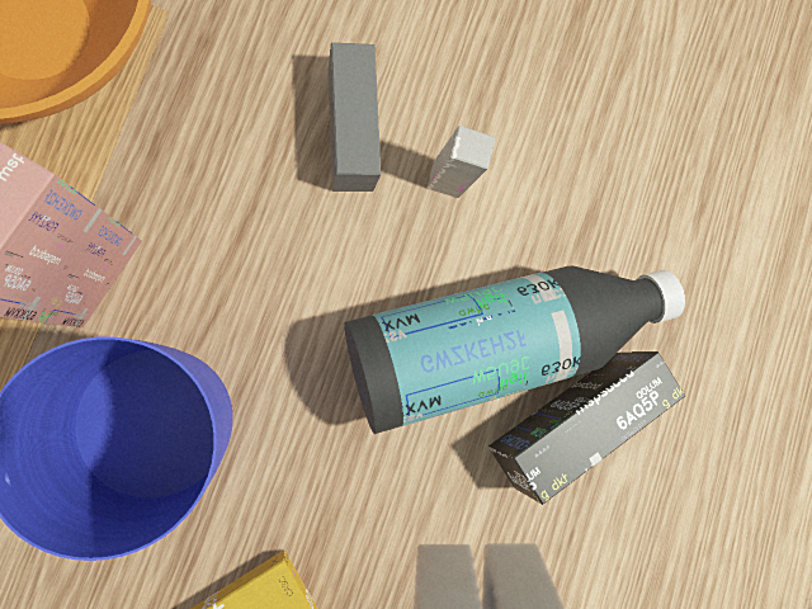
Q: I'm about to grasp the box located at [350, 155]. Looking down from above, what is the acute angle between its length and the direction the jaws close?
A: 87°
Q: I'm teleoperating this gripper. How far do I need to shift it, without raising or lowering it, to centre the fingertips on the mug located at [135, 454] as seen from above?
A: 0.101 m
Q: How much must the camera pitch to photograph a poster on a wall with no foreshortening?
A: 78°
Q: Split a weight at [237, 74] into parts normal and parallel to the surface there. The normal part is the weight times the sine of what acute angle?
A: 90°
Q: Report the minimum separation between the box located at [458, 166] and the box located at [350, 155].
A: 0.033 m
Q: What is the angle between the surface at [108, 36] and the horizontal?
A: 44°
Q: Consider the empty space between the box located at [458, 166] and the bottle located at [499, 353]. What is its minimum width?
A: 0.059 m
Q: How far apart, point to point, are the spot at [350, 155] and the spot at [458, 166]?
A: 0.059 m
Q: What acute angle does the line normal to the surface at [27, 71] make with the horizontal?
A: 90°
